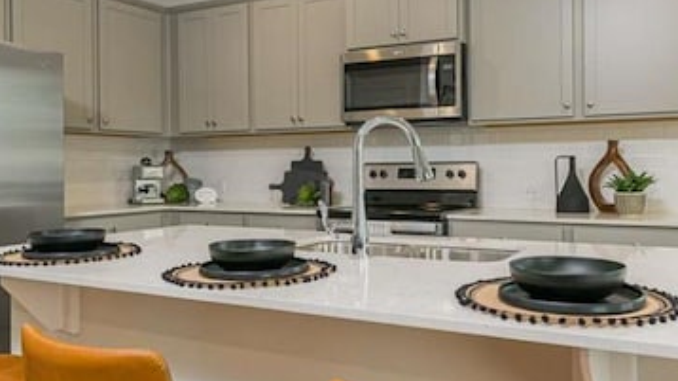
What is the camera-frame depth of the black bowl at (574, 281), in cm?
116.8
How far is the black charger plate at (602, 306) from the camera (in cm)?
115.5
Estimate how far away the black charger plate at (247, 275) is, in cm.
153.6
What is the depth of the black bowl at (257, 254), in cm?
155.9
